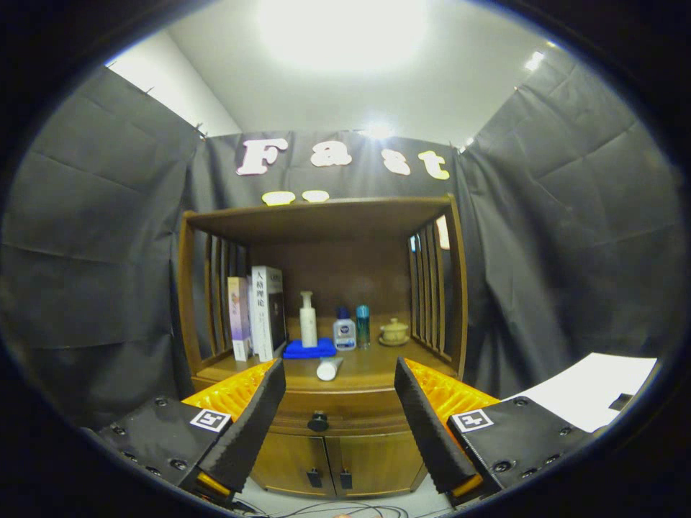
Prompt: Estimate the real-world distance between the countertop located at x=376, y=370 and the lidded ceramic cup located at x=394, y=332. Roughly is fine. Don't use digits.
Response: one hundred eighty-six millimetres

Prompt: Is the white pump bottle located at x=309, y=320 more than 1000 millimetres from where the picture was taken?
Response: no

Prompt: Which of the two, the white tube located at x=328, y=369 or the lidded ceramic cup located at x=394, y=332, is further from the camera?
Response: the lidded ceramic cup

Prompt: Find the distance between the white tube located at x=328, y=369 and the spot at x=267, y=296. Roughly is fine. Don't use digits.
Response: two hundred forty-five millimetres

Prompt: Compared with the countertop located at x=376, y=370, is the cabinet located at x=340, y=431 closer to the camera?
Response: yes

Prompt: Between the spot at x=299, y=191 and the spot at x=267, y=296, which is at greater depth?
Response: the spot at x=299, y=191

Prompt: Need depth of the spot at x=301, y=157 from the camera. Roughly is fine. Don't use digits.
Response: one thousand three hundred ninety-one millimetres

